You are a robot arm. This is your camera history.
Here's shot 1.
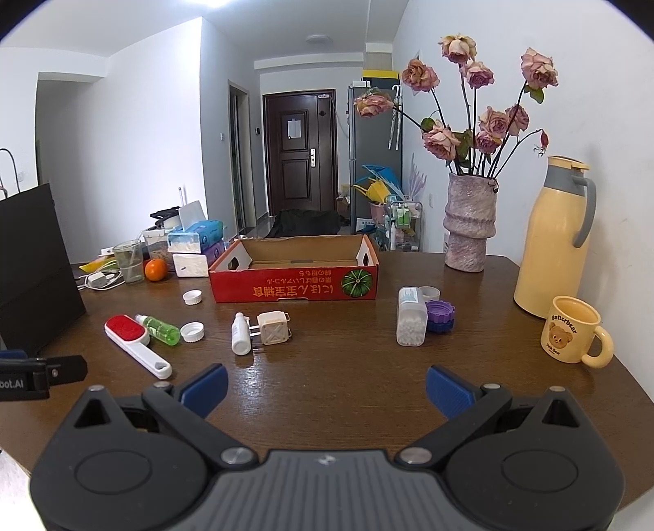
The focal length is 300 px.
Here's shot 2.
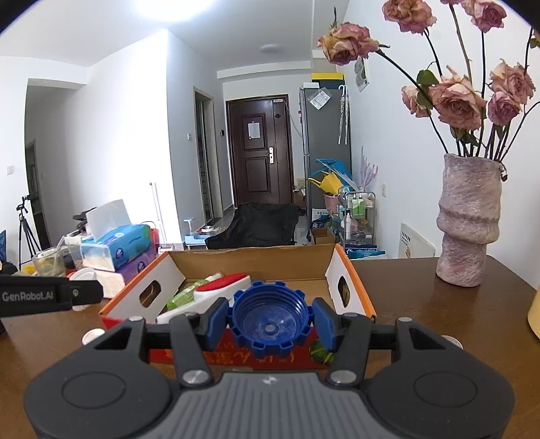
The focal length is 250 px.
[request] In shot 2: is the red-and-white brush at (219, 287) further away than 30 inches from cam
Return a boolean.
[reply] False
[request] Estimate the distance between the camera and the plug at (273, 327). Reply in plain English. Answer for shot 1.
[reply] Estimated at 17.8 inches.
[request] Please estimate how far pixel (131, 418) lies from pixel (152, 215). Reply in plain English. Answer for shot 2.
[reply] Looks like 119.9 inches.
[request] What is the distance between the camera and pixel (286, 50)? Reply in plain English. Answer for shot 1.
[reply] It's roughly 131.3 inches from the lens.
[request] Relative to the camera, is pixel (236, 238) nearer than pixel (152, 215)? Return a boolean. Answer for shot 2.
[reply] True
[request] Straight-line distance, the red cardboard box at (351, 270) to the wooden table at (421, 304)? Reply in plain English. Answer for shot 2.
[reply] Estimated: 5.9 inches.
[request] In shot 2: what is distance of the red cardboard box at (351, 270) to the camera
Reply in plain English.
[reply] 13.4 inches or so.
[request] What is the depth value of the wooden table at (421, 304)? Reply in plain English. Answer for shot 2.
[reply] Maybe 13.9 inches.
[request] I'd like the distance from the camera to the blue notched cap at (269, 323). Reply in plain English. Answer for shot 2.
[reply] Looks like 5.5 inches.
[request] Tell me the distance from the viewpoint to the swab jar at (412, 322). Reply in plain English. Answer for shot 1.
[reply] Close to 17.0 inches.
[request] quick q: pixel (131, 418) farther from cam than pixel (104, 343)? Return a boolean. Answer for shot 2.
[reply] False
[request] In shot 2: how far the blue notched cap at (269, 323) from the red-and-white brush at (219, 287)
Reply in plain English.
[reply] Around 8.8 inches.
